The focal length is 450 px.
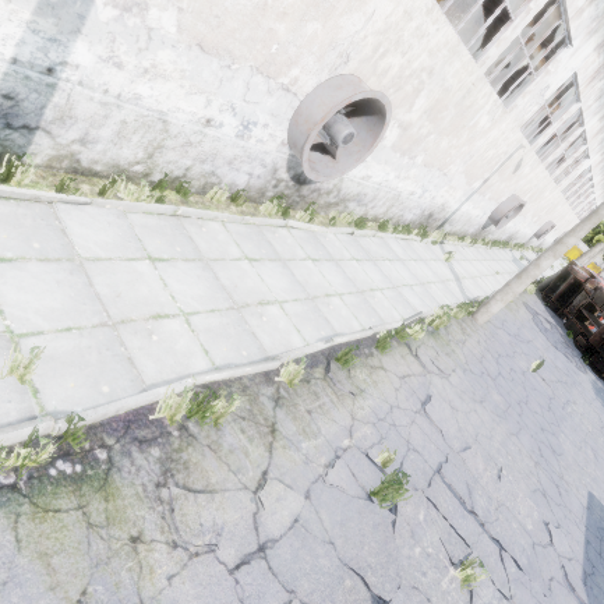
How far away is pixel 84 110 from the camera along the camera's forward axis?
5965mm

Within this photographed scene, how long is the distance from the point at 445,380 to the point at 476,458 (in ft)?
6.49

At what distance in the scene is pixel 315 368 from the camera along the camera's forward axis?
7.19 meters

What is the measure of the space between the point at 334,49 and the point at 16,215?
550cm

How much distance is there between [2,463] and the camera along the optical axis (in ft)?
12.2

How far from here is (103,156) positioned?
22.1ft

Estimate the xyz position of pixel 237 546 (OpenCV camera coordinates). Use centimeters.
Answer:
(-57, 227, 457)

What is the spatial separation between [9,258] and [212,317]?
2.45 m

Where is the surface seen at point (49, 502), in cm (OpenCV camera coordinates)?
(-194, 154, 389)

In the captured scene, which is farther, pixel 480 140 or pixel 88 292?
pixel 480 140

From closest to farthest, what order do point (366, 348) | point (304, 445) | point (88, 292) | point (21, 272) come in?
point (21, 272) → point (88, 292) → point (304, 445) → point (366, 348)

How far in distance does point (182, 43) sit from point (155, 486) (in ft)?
17.6

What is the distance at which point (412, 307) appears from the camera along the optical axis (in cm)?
1157

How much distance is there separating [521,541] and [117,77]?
30.4 ft

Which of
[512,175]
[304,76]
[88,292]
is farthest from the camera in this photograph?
[512,175]

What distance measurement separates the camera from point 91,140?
639cm

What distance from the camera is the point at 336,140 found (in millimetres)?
8546

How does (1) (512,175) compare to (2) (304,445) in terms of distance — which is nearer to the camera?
(2) (304,445)

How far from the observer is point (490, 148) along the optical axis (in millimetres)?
15351

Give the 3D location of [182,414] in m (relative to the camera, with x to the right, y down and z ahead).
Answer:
(-1.19, 1.11, 4.82)

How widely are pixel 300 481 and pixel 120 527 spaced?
6.87ft

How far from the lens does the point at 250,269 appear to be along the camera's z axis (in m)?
7.92

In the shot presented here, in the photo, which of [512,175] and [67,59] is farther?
[512,175]
